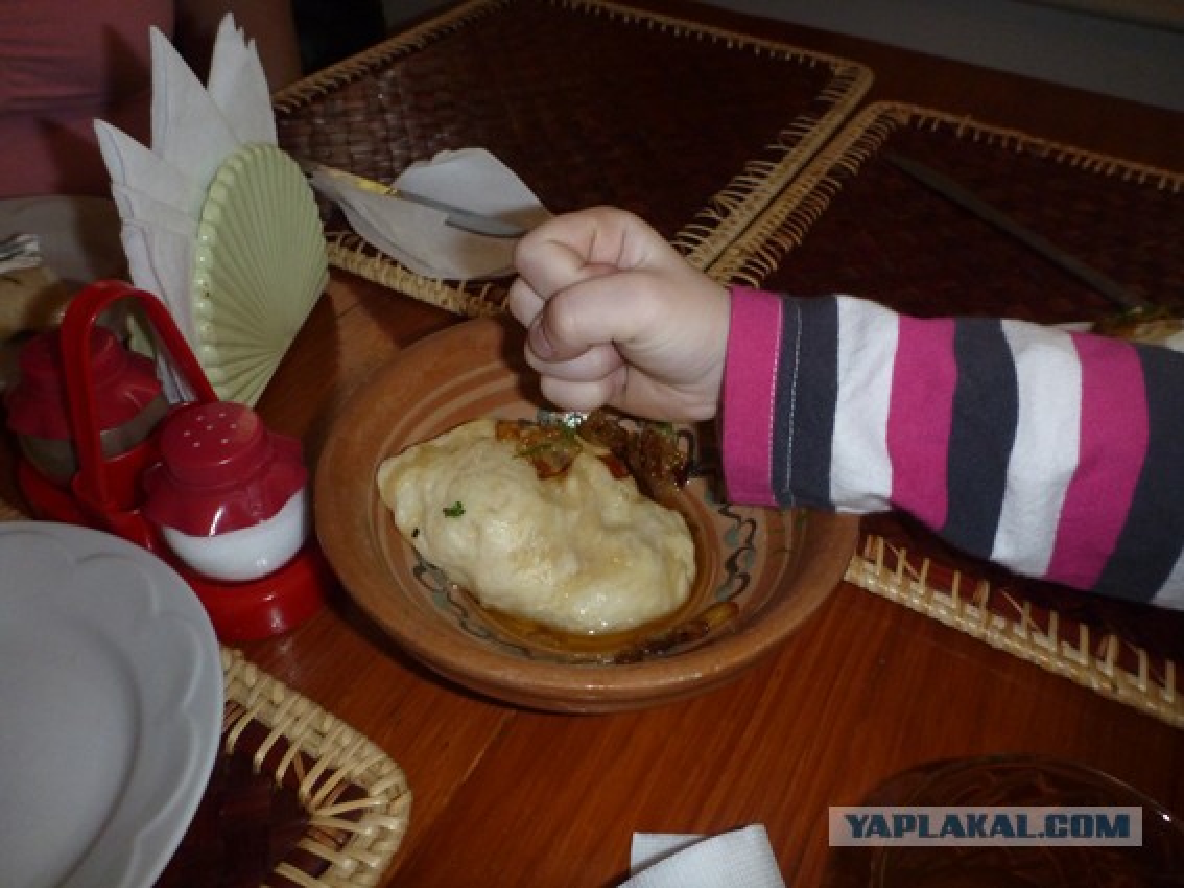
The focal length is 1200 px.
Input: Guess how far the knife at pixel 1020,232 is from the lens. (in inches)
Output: 23.0 inches
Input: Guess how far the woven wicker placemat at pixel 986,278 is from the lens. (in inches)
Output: 22.1 inches
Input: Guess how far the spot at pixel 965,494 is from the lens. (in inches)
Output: 15.9 inches
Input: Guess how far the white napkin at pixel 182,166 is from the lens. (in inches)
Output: 17.3 inches
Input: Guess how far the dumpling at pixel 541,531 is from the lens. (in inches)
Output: 16.1 inches
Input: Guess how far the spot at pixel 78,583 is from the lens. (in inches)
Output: 15.5 inches
